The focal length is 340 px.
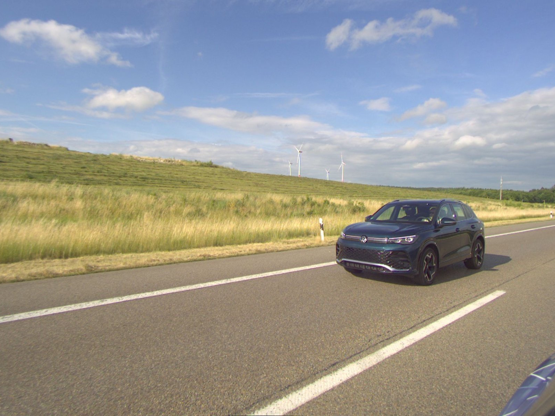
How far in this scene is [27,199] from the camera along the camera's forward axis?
74.1 feet

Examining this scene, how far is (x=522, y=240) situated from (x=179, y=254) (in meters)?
14.4

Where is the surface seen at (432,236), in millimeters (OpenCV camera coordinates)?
(2981, 527, 6746)

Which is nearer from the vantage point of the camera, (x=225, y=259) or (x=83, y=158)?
(x=225, y=259)

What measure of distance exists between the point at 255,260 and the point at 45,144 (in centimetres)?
7625

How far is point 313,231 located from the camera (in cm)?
1791

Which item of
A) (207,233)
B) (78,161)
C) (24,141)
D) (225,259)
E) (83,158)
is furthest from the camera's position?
(24,141)

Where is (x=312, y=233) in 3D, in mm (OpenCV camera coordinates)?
(1755, 1244, 17760)

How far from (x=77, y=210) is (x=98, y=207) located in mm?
1666

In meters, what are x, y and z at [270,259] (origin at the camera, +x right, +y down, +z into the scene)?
(-0.19, 1.41, 9.78)

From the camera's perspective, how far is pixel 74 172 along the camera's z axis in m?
38.6

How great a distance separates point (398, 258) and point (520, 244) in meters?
10.1

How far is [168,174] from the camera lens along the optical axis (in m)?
50.7

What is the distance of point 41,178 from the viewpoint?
33.4 meters

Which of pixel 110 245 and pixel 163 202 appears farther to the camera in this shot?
pixel 163 202

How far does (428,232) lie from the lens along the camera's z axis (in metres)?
6.68

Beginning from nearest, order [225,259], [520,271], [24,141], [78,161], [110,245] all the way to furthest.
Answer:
[520,271] → [225,259] → [110,245] → [78,161] → [24,141]

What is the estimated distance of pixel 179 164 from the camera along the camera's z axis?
258 feet

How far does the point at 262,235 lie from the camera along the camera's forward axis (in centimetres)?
1581

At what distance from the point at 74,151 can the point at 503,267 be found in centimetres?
7653

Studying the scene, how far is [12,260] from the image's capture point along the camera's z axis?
9353mm

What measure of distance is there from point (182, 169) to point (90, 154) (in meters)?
17.4

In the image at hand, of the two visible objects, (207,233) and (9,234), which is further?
(207,233)
